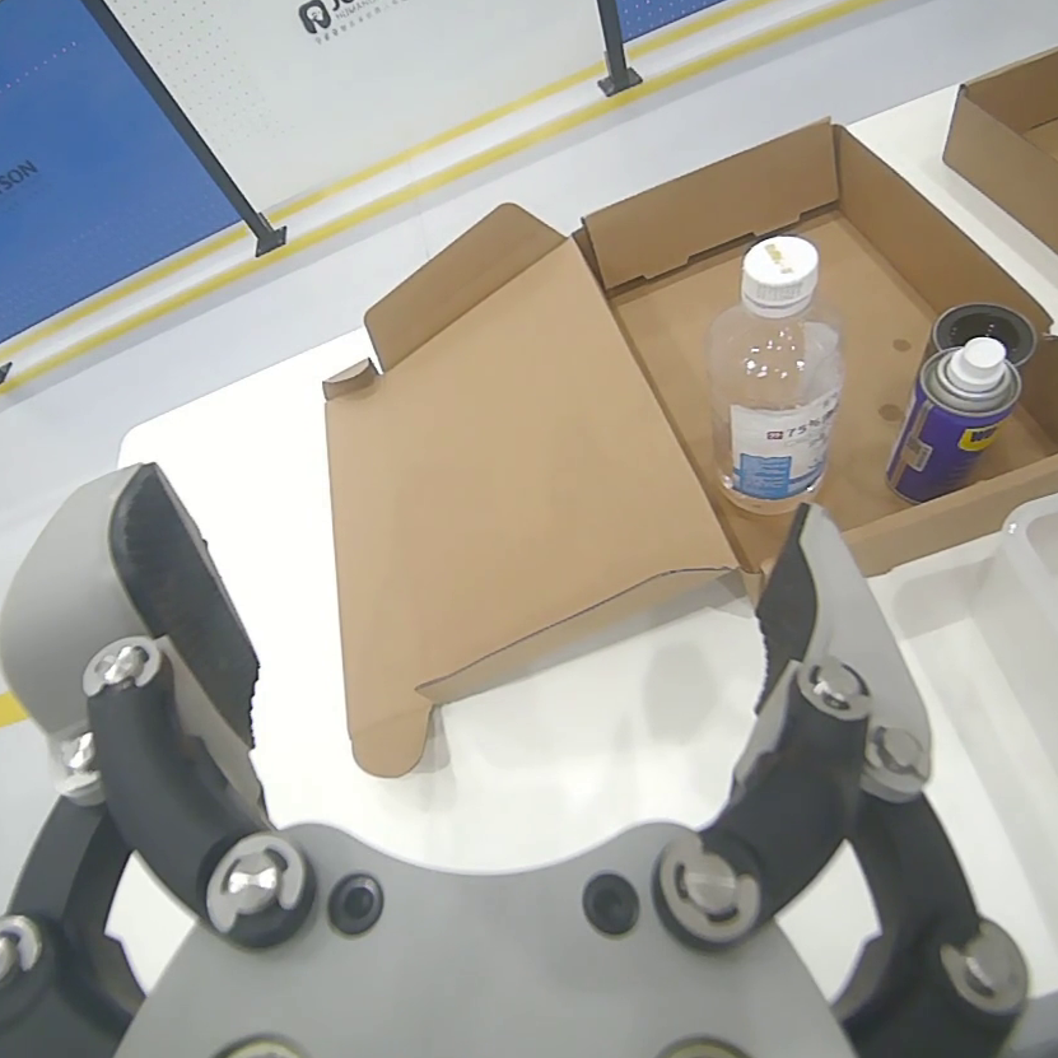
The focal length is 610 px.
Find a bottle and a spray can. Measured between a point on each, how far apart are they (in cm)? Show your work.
Bottle: at (775, 346), depth ≈ 27.8 cm
Spray can: at (968, 388), depth ≈ 28.3 cm
Gap across the image ≈ 9.9 cm
Depth gap = 28.3 - 27.8 = 0.5 cm
Total distance = √(gap across the image² + depth gap²) = √(9.9² + 0.5²) = 9.9 cm
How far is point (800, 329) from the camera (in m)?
0.273
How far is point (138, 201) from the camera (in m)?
2.264
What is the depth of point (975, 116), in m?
0.425
